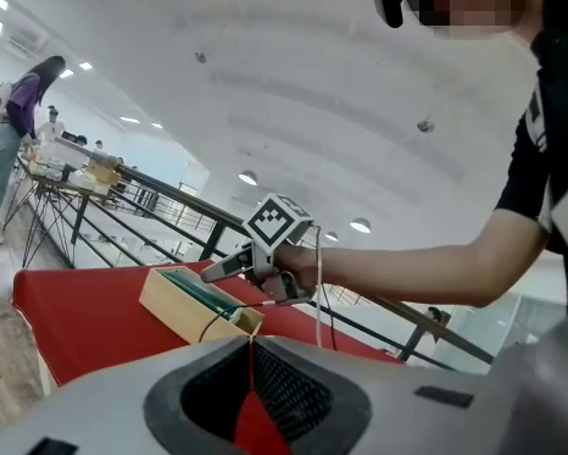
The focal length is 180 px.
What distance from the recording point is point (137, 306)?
10.39 inches

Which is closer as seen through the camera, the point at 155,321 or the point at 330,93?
the point at 155,321

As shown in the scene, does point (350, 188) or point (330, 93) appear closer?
point (330, 93)

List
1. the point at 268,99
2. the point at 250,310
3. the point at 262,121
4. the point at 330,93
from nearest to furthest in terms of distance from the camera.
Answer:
the point at 250,310
the point at 330,93
the point at 268,99
the point at 262,121

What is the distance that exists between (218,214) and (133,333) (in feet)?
2.960

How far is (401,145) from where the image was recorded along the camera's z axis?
10.336 ft

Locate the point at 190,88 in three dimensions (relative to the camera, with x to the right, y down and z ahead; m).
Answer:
(-1.901, -3.156, 3.236)

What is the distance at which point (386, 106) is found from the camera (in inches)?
103.76

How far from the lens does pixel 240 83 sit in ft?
10.206

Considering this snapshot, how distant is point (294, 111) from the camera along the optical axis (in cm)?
343.2

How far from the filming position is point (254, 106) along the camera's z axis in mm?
3581

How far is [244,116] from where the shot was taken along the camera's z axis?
3.903 meters

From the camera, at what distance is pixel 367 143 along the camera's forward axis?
347.1cm

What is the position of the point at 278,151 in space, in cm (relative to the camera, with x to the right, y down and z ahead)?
(-10.1, -195.1, 462.9)

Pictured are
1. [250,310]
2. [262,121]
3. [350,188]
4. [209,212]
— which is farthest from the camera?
[350,188]

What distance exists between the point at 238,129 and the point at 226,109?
63.3 cm

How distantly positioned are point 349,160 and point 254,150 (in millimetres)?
2494

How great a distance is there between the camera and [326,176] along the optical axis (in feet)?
15.787

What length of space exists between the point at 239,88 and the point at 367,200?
4085 mm

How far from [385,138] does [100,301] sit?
4.127m

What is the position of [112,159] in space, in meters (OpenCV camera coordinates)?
(-1.328, -0.591, 1.044)

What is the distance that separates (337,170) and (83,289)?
481.0 centimetres

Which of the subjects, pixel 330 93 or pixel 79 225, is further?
pixel 330 93
